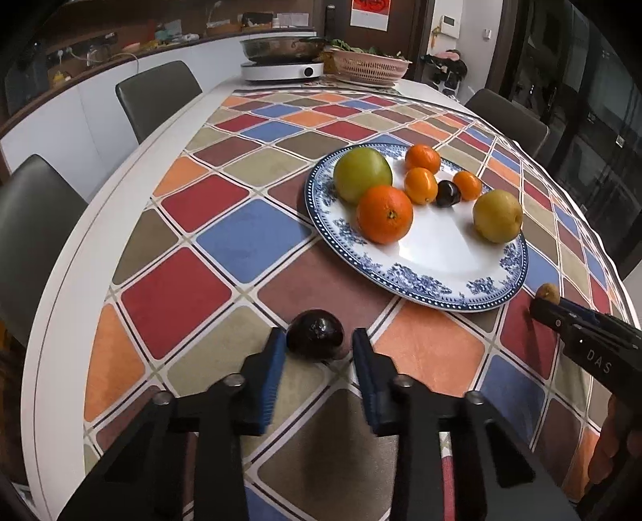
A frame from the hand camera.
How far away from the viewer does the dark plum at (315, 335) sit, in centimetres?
I'd say 11.4 centimetres.
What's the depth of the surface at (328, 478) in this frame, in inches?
About 3.5 inches.
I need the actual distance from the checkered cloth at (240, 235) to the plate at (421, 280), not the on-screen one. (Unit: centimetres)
That's roughly 13.2 centimetres.
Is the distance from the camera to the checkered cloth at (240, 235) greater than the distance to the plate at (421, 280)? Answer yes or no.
yes
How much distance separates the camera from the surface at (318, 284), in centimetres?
15.6 centimetres or so.
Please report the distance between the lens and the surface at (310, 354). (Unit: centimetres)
11.6 centimetres from the camera.
